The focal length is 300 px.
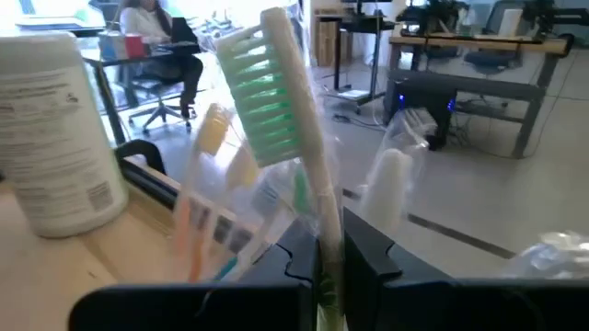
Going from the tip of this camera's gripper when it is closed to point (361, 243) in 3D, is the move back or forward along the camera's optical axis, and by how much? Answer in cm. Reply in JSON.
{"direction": "back", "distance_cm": 3.4}

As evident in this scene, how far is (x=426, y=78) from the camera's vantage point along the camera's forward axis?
2507 mm

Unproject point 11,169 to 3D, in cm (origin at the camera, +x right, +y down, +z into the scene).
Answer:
(-29.4, 0.5, 30.0)

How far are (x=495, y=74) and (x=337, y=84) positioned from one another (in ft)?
5.420

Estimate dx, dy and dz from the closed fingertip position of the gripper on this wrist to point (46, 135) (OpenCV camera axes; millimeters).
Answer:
(-263, -48, 183)

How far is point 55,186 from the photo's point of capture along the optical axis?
0.314 metres

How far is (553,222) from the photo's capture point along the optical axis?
63.23 inches

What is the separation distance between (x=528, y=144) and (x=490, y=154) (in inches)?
17.52

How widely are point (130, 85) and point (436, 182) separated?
2.629 meters

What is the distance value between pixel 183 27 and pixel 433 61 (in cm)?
232.4

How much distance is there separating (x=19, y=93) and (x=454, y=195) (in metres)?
2.035

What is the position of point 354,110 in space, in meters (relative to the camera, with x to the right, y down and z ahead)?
(0.602, -0.599, 3.292)

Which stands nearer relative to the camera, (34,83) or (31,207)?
(34,83)

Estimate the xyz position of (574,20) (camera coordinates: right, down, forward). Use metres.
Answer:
(2.063, -1.086, 2.225)

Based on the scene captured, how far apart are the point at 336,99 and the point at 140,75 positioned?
1991 mm

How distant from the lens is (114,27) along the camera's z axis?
2.558m

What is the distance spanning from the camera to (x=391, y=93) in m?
2.687

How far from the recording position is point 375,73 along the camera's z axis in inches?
127.48

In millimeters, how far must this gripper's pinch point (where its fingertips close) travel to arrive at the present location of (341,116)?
3119

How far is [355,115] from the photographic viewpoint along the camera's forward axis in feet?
10.430

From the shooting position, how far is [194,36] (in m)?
2.406

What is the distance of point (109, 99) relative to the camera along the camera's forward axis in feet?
7.124

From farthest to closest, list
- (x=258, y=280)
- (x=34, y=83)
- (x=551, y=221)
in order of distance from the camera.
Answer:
(x=551, y=221), (x=34, y=83), (x=258, y=280)

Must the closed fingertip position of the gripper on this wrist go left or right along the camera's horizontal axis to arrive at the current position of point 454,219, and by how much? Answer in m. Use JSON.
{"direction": "right", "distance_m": 0.850}

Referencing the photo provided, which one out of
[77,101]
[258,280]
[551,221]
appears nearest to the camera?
[258,280]

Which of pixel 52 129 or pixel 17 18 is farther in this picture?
pixel 17 18

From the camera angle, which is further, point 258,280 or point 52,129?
point 52,129
